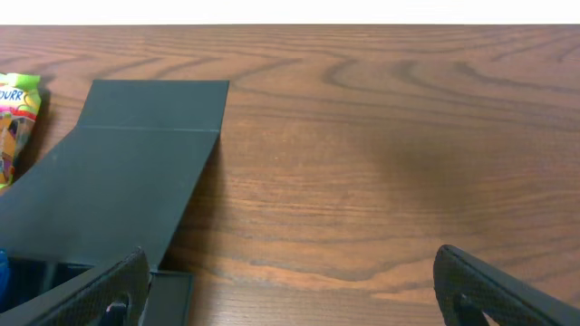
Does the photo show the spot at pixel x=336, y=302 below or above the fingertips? In the photo, the spot at pixel x=336, y=302 is below the fingertips.
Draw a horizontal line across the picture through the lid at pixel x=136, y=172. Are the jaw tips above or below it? In the picture, the jaw tips are below the lid at pixel x=136, y=172.
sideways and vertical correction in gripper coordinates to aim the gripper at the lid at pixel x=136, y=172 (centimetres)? It's 16.6 centimetres left and 7.2 centimetres down.
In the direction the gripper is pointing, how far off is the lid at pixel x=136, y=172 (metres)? 0.211 metres or so.
